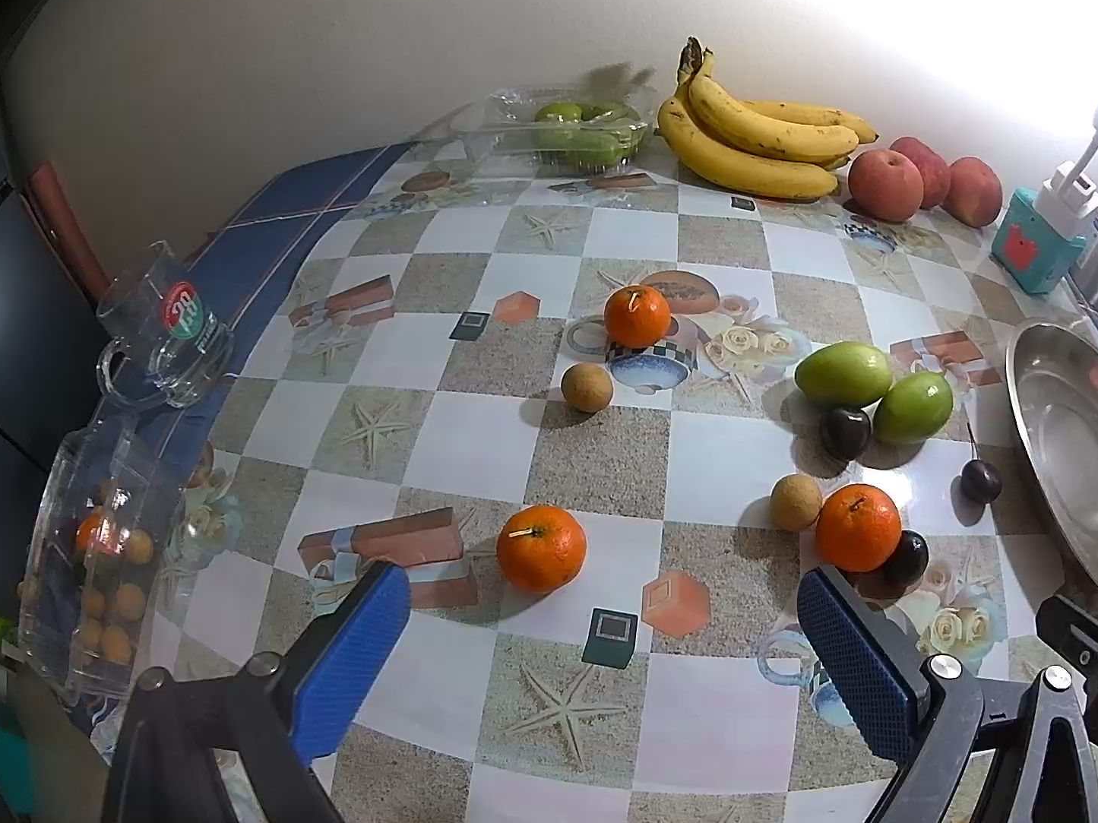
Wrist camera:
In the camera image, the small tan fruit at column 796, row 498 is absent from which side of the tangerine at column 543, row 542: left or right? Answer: Left
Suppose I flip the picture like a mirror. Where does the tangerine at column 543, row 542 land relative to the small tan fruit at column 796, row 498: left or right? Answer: Right
